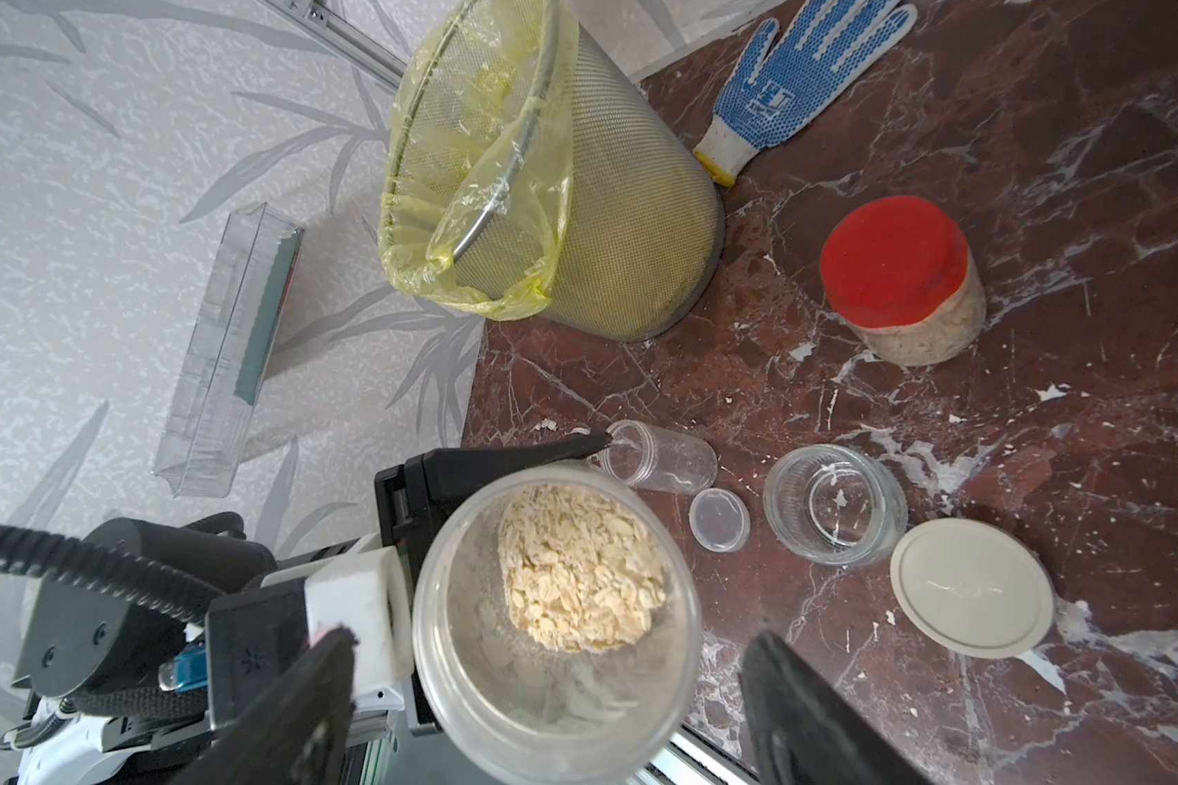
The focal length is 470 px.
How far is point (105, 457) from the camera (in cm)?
59.6
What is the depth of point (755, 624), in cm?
41.0
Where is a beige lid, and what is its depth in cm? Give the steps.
Location: (974, 592)
Edges: (942, 644), (1002, 531)
Size in pixels = sqrt((1002 - 942)**2 + (644 - 531)**2) = 128 px
Actual size ~ 7.9 cm
Depth = focal length * actual size / size in pixels = 470 * 7.9 / 128 = 29.0 cm
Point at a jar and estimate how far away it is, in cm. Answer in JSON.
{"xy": [900, 276], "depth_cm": 26.8}
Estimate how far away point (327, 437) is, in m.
0.768
